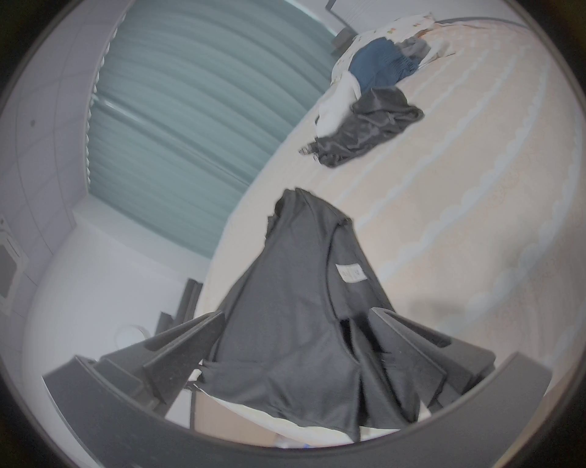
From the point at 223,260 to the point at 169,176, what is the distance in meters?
1.525

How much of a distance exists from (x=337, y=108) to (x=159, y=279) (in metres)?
2.804

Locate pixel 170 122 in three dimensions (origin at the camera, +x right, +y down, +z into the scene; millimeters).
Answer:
(-1235, -1126, 1133)

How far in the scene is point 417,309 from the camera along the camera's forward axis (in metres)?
0.106

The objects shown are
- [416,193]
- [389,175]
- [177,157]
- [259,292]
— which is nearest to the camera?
[416,193]

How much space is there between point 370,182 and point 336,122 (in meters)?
0.188

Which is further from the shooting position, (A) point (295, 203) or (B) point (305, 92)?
(B) point (305, 92)

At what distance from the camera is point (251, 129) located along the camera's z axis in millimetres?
1322

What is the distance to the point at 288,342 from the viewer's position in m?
0.200

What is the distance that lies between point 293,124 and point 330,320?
160.7 cm

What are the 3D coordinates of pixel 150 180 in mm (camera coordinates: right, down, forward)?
(-1798, -676, 1514)

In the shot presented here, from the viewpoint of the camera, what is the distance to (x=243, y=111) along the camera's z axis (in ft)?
3.933

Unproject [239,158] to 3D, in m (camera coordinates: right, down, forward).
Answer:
(-0.551, -0.779, 1.509)

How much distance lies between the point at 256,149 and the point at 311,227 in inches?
58.44

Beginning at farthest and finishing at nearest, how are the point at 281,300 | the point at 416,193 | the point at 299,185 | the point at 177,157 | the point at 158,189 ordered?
the point at 158,189, the point at 177,157, the point at 299,185, the point at 281,300, the point at 416,193

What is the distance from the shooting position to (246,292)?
39.4 centimetres

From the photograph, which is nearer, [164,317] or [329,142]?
[329,142]

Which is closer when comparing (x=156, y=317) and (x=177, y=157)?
(x=177, y=157)

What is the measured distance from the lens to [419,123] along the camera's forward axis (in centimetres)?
17.6

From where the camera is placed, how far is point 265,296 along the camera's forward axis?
310 mm

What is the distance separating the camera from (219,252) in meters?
1.145

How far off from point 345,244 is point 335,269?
3.7 centimetres

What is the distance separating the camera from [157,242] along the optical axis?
2051 millimetres
